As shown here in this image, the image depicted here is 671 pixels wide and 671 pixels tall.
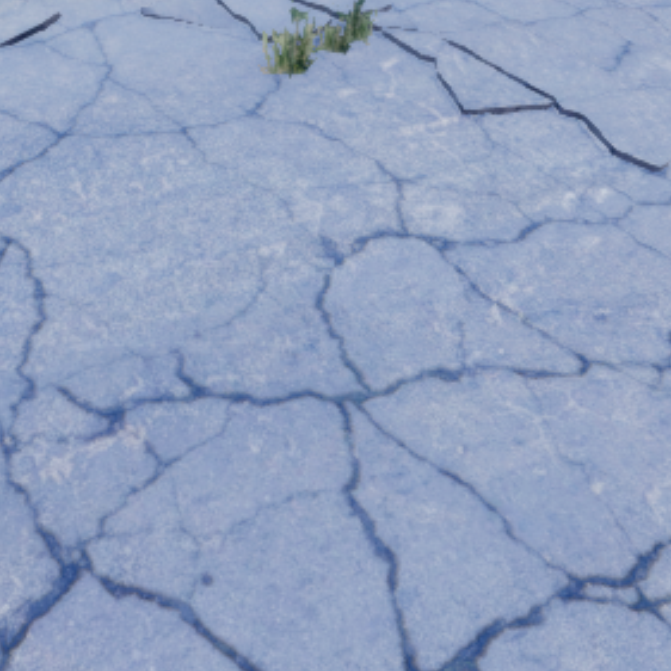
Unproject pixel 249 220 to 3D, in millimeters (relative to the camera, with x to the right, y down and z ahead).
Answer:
(-400, -523, 3476)

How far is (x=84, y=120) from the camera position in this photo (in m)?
3.92

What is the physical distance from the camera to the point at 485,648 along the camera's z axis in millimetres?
2211

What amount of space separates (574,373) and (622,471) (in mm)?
451

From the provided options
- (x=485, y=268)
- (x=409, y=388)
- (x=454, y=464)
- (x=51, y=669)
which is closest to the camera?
(x=51, y=669)

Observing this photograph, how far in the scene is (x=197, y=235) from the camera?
3366 mm

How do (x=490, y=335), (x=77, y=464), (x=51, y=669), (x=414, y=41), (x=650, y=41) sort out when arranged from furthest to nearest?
(x=650, y=41) > (x=414, y=41) > (x=490, y=335) > (x=77, y=464) > (x=51, y=669)

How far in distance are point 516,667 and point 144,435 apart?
4.50 feet

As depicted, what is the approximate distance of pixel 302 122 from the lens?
411 centimetres

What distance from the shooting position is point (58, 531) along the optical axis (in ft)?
7.58

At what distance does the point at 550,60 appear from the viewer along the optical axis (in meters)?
4.82

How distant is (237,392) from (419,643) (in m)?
1.06

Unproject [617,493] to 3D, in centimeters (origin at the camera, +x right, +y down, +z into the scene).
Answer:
(95, 53, 264)

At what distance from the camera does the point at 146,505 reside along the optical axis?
7.90ft

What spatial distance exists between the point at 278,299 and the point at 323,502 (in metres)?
0.97

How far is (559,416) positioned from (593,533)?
479mm

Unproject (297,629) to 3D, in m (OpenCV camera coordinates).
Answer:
(-0.11, 0.84, 2.18)

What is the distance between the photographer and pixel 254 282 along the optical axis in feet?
10.5

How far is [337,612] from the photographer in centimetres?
223

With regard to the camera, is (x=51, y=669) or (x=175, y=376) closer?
(x=51, y=669)

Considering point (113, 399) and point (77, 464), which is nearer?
point (77, 464)

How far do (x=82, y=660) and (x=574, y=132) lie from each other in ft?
11.9
